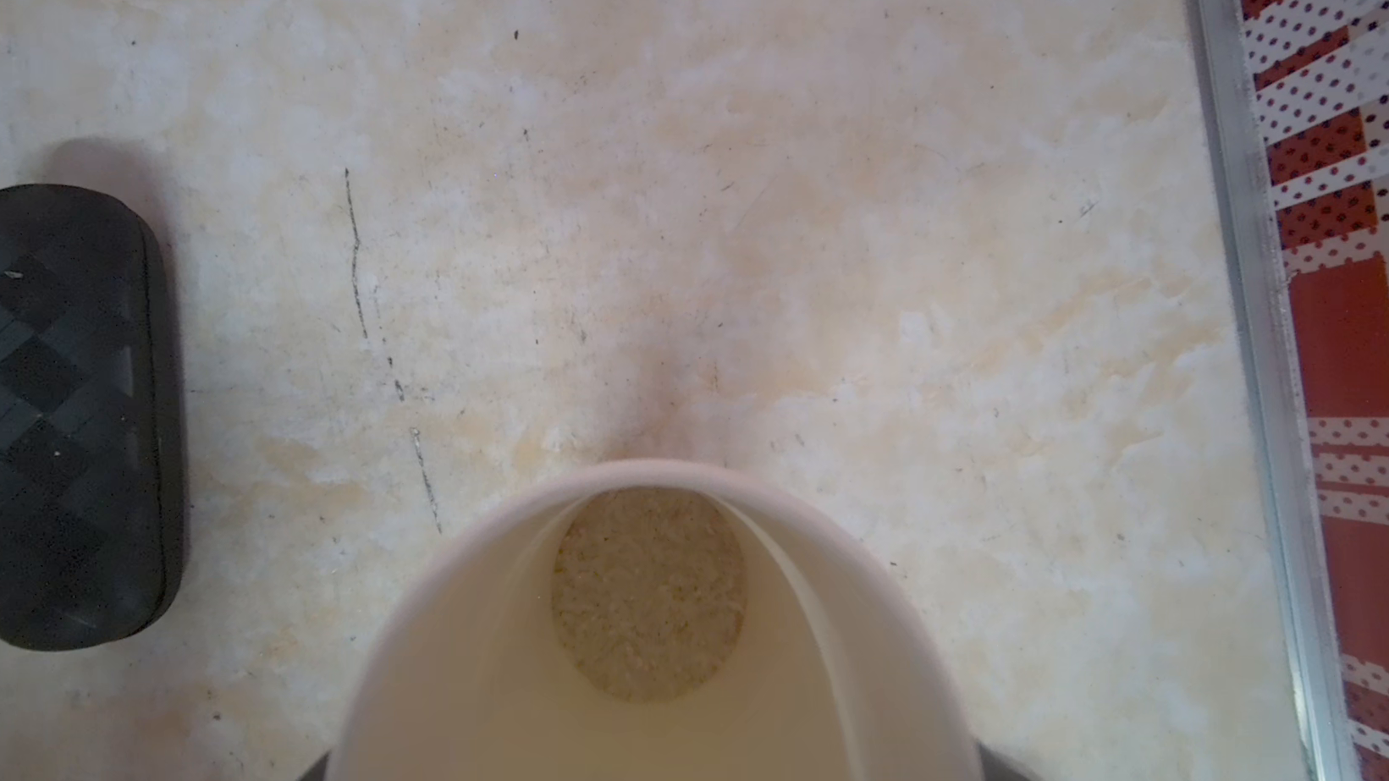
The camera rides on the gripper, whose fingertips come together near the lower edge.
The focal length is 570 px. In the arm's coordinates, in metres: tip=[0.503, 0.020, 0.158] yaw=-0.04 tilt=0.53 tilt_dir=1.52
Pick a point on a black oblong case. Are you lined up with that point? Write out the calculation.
Black oblong case: pixel (58, 417)
Going straight down, the gripper lands at: (644, 577)
Gap right in the image ~ -0.213 m
Gap up in the image ~ 0.058 m
Image right, in the arm's axes = (cos(yaw), sin(yaw)) = (cos(-0.04), sin(-0.04)) = (0.999, -0.040)
Image up, in the arm's axes = (-sin(yaw), cos(yaw)) = (0.040, 0.999)
Move = gap right * image right + gap up * image up = -0.213 * (0.999, -0.040) + 0.058 * (0.040, 0.999) = (-0.210, 0.066) m
Target = tip + move = (0.503, 0.020) + (-0.210, 0.066) = (0.293, 0.086) m
Distance to move = sqrt((-0.210)**2 + 0.066**2) = 0.220 m
Lined up (within 0.02 m)? 0.220 >= 0.02, so no
